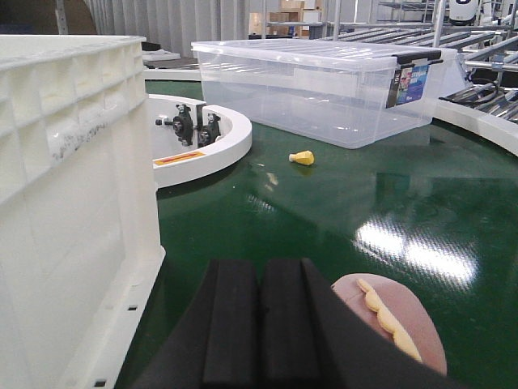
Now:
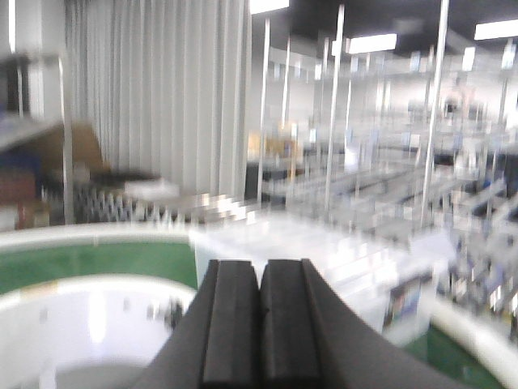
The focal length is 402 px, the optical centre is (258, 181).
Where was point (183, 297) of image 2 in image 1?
[188, 101]
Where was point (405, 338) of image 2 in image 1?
[408, 123]
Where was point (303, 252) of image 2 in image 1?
[309, 52]
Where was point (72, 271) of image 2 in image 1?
hidden
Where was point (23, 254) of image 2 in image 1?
hidden
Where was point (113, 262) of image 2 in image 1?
hidden
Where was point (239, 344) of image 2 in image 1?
on the gripper
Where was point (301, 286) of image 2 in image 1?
on the gripper
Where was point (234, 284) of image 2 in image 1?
on the gripper
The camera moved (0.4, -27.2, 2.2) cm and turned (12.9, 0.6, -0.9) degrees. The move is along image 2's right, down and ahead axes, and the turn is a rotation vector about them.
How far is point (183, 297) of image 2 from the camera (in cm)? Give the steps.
In image 1: (188, 101)
Lens distortion: small
Corrected for the turn = (188, 101) rotated by (-12.9, -0.6, 0.9) degrees = (186, 191)
Parallax in y = 191 - 297 = -106 px
Pixels from centre = 191 - 181 = 10 px
Depth = (focal length * move down - pixels from centre * move ahead) / parallax = (402 * (-27.2) - 10 * 2.2) / (-106) = (-10934.4 - 22) / (-106) = -10956.4 / (-106) = 103.4 cm
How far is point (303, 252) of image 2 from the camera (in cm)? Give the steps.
In image 1: (309, 52)
Lens distortion: small
Corrected for the turn = (309, 52) rotated by (-12.9, -0.6, 0.9) degrees = (304, 147)
Parallax in y = 147 - 252 = -105 px
Pixels from centre = 147 - 181 = -34 px
Depth = (focal length * move down - pixels from centre * move ahead) / parallax = (402 * (-27.2) - (-34) * 2.2) / (-105) = (-10934.4 - (-74.8)) / (-105) = -10859.6 / (-105) = 103.4 cm
